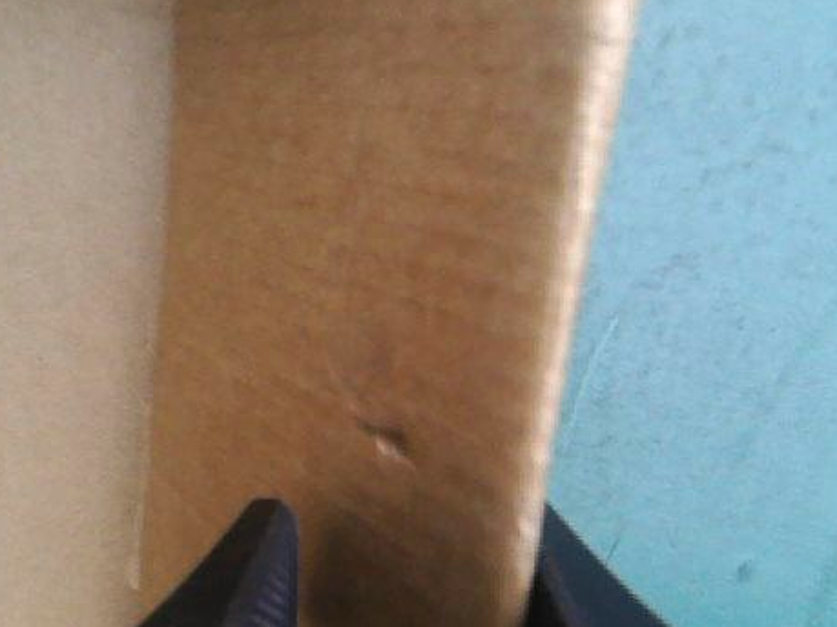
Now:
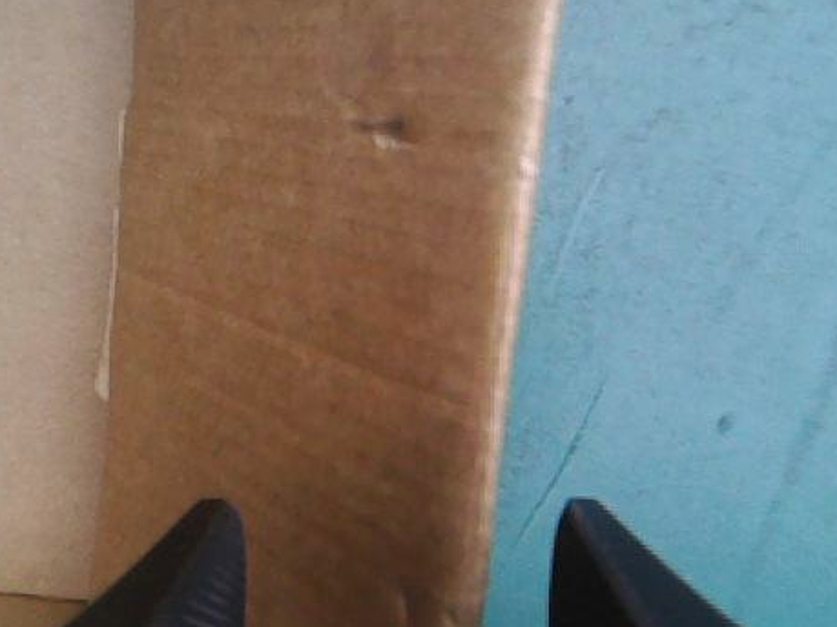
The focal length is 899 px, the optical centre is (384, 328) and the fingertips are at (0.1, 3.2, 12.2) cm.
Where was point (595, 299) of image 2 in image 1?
[610, 448]
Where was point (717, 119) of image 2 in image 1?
[734, 264]
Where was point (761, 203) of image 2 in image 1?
[779, 348]
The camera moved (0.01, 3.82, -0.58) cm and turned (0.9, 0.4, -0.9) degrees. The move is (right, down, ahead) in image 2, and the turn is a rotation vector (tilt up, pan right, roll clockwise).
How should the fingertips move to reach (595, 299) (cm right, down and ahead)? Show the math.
Match in image 1: (610, 448)
Lens distortion: small
Corrected for the turn = (610, 448) rotated by (-0.9, -0.4, 0.9) degrees = (602, 466)
Disparity in y = 466 − 299 = 167 px
Pixels from centre = 466 − 328 = 138 px
Depth = (focal length × move down − pixels from centre × move ahead) / disparity = (899 × 3.82 − 138 × (-0.58)) / 167 = (3434.18 − (-80.04)) / 167 = 3514.22 / 167 = 21.0 cm
Right of the camera = (x − centre x) × depth / focal length = (595 − 384) × 21.0 / 899 = 4.9 cm
Down from the camera = (y − centre y) × depth / focal length = (299 − 328) × 21.0 / 899 = -0.7 cm
Offset = (right, down, depth) − fingertips = (4.9, -0.7, 21.0) − (0.1, 3.2, 12.2) = (4.8, -3.9, 8.8) cm
Between the fingers? no
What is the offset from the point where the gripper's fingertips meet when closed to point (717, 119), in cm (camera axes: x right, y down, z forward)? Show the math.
Match in image 1: (734, 264)
Lens distortion: small
Corrected for the turn = (734, 264) rotated by (-0.9, -0.4, 0.9) degrees = (727, 284)
Disparity in y = 284 − 119 = 165 px
Pixels from centre = 284 − 328 = -44 px
Depth = (focal length × move down − pixels from centre × move ahead) / disparity = (899 × 3.82 − (-44) × (-0.58)) / 165 = (3434.18 − 25.52) / 165 = 3408.66 / 165 = 20.7 cm
Right of the camera = (x − centre x) × depth / focal length = (717 − 384) × 20.7 / 899 = 7.7 cm
Down from the camera = (y − centre y) × depth / focal length = (119 − 328) × 20.7 / 899 = -4.8 cm
Offset = (right, down, depth) − fingertips = (7.7, -4.8, 20.7) − (0.1, 3.2, 12.2) = (7.6, -8.0, 8.5) cm
Between the fingers? no
